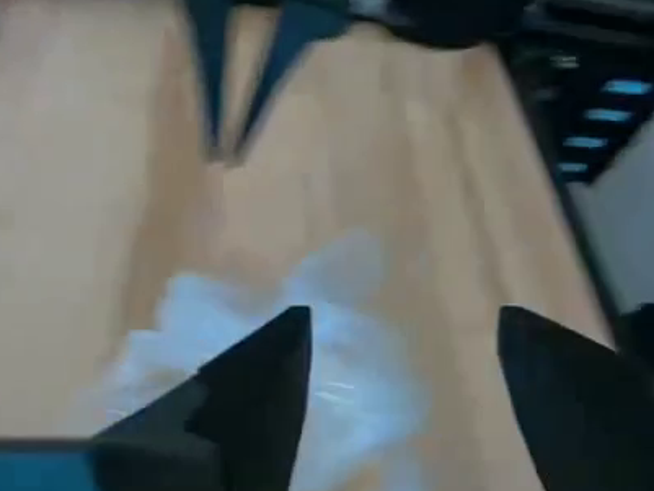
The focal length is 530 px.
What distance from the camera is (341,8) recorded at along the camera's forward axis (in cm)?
21.6

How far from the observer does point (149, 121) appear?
1.245 feet

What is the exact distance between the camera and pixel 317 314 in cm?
31.9

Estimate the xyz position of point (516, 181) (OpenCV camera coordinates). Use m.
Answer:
(0.152, -0.051, 0.414)

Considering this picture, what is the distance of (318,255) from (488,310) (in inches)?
4.59

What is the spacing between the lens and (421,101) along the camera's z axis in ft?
1.487

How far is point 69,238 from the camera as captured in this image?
0.316 meters

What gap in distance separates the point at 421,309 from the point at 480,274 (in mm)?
54

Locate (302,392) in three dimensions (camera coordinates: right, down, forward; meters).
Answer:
(-0.004, 0.027, 0.097)

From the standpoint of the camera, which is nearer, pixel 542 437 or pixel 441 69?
pixel 542 437

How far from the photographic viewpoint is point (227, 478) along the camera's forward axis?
5.9 cm

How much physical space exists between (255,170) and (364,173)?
0.263 feet

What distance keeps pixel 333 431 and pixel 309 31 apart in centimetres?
19.8

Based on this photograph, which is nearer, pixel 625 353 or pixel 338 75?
pixel 625 353

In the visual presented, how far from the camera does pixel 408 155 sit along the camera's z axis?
0.411 m

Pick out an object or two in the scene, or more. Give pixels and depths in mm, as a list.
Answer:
- wrap (357, 382): 299 mm

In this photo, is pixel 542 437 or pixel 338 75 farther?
pixel 338 75

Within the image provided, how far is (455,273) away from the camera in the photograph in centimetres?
35.4
